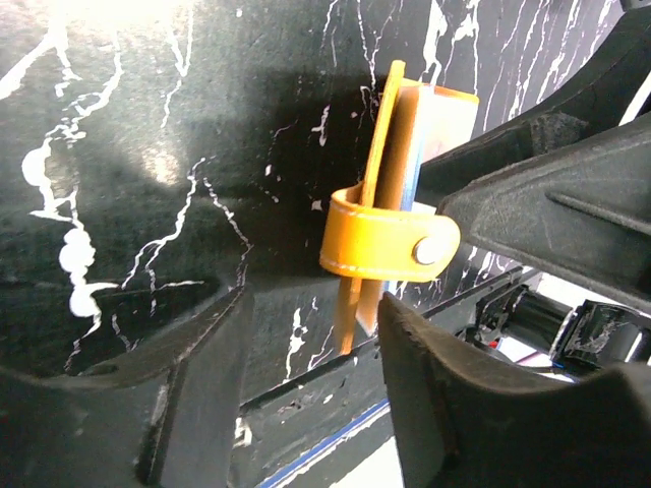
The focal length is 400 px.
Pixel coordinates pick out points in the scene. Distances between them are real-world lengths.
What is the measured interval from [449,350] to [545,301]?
1.408 ft

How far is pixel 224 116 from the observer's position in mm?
131

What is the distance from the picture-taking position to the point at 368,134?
0.187m

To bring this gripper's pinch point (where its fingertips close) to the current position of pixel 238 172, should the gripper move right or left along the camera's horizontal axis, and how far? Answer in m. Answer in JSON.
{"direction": "left", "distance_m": 0.027}

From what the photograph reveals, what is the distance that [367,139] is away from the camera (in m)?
0.188

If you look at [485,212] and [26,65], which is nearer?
[26,65]

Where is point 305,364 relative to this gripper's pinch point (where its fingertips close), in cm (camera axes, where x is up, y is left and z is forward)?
(-4.5, 0.5, 6.8)

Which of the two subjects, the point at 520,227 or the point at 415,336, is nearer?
the point at 415,336

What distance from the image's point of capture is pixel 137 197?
0.395 ft

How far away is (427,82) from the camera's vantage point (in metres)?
0.205

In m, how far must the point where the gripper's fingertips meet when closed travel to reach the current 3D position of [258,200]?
0.042

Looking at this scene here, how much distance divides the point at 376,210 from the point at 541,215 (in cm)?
5.6

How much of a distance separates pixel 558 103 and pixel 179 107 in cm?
14.6

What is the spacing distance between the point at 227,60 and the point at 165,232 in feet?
0.192

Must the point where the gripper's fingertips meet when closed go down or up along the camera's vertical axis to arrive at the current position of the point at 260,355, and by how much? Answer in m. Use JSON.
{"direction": "down", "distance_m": 0.032}

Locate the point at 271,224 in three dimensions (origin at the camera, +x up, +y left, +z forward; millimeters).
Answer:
(9, 19, 163)

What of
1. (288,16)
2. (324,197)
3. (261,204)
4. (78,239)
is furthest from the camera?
(324,197)

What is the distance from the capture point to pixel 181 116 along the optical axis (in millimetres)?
121

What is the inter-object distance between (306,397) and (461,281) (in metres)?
0.180

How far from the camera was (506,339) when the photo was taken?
49.3 centimetres

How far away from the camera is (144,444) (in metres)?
0.061

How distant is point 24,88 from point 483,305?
0.403m

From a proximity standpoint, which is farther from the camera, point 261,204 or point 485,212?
point 261,204

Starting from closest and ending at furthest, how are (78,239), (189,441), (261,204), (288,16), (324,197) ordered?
(189,441), (78,239), (288,16), (261,204), (324,197)

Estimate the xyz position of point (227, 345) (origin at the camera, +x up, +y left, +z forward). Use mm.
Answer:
(-27, 25, 111)

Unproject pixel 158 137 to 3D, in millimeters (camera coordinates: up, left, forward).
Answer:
(33, 48, 118)

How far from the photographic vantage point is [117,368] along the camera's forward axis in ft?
0.246
